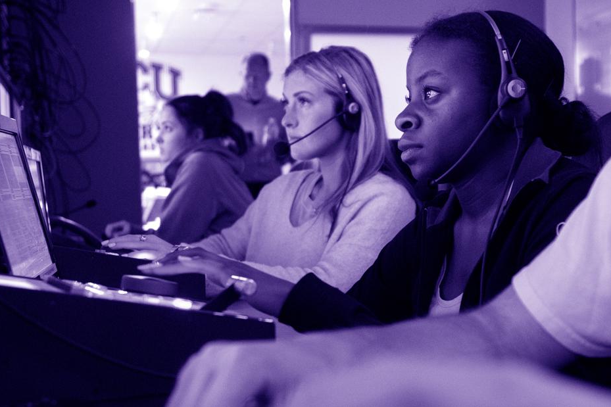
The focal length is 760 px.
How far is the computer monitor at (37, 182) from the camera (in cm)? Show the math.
Edges: (27, 145), (50, 231)
Actual size ≈ 18.4 cm
Size in the image = sqrt((50 - 27)^2 + (231 - 145)^2) = 89 px
Distance from the camera = focal length * actual size / size in the image = 760 * 18.4 / 89 = 157.1 cm
